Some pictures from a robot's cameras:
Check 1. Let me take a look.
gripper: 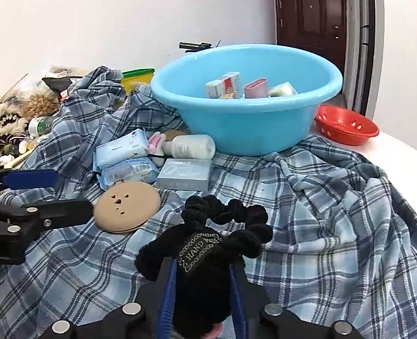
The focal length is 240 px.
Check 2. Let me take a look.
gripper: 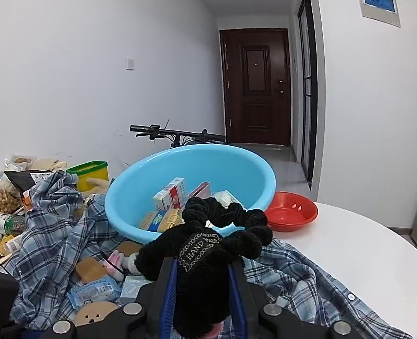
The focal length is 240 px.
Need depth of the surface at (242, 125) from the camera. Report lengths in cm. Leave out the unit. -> 436.7
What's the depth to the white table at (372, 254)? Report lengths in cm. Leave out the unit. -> 37.4
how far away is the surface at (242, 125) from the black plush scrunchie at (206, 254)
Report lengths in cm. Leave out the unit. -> 439.2
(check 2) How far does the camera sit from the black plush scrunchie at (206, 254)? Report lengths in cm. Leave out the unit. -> 11.2
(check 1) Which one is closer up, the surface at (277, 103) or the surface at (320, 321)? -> surface at (320, 321)
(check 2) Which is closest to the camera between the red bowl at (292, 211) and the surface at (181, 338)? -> surface at (181, 338)
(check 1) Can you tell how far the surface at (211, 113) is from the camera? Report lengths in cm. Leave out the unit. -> 29.4
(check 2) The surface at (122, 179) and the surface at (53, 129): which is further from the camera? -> surface at (53, 129)
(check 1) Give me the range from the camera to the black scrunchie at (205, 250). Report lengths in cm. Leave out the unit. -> 11.5
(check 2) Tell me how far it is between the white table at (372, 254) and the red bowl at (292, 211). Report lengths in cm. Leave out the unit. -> 22.8
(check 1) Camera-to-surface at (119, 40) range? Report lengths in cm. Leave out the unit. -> 96.1
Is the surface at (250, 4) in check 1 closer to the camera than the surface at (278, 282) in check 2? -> no
